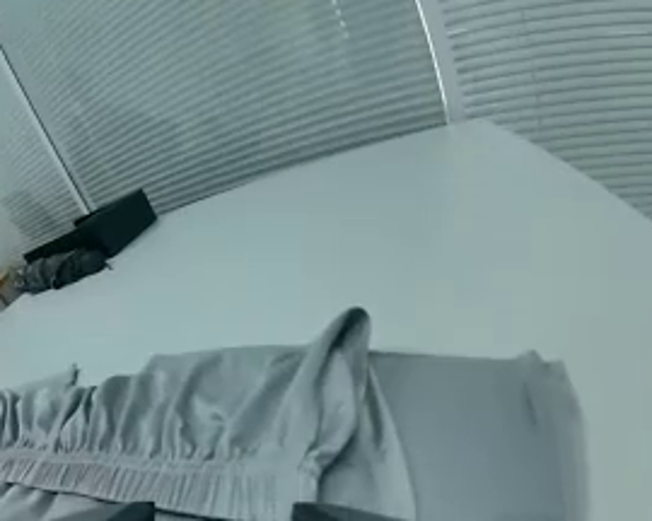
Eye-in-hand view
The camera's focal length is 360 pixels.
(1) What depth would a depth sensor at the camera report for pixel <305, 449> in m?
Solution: 0.140 m
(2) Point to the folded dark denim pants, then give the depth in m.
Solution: I can't find the folded dark denim pants in this picture.
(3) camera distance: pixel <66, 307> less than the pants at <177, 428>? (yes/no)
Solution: no
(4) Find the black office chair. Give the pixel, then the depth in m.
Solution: The camera can't see the black office chair from here.
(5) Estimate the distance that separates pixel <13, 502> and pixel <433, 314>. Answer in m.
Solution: 0.275 m
